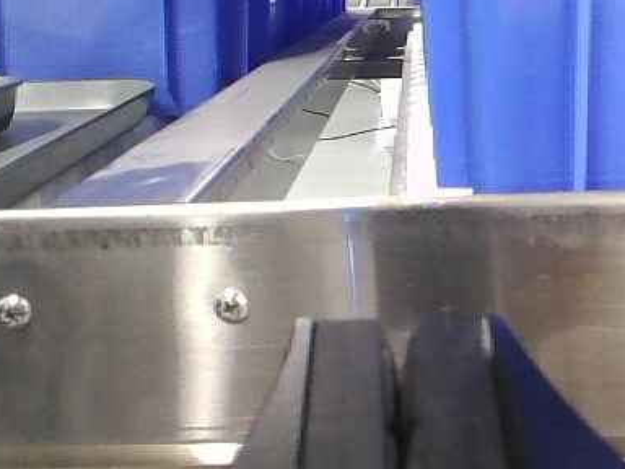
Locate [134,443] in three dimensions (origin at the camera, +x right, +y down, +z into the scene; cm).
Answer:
(-4.7, 5.5, 23.0)

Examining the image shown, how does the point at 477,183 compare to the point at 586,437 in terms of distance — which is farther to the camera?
the point at 477,183

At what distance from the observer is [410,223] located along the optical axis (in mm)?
209

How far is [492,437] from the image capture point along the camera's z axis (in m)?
0.09

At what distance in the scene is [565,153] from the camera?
8.68 inches

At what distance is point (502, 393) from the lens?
9.3 centimetres

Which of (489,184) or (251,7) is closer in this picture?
(489,184)

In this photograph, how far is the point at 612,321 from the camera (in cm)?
20.6

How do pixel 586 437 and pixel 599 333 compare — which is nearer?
pixel 586 437

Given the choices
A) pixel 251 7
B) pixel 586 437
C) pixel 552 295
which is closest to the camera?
pixel 586 437

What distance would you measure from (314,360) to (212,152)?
0.695 ft

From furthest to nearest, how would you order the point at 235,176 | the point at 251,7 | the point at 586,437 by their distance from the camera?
1. the point at 251,7
2. the point at 235,176
3. the point at 586,437

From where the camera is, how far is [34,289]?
0.22 metres

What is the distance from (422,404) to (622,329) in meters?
0.13

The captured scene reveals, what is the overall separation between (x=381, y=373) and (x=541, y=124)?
140 millimetres

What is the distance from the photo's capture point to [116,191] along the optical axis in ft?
0.82

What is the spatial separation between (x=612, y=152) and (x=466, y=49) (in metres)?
0.05

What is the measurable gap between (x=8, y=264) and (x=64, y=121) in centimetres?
24.2

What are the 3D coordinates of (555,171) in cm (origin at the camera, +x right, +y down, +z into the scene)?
(6.9, -1.8, 22.5)

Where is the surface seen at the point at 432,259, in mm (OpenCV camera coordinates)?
(31, 7, 211)

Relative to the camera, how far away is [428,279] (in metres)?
0.21

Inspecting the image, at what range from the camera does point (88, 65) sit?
47.1 cm

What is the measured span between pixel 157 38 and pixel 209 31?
0.03m
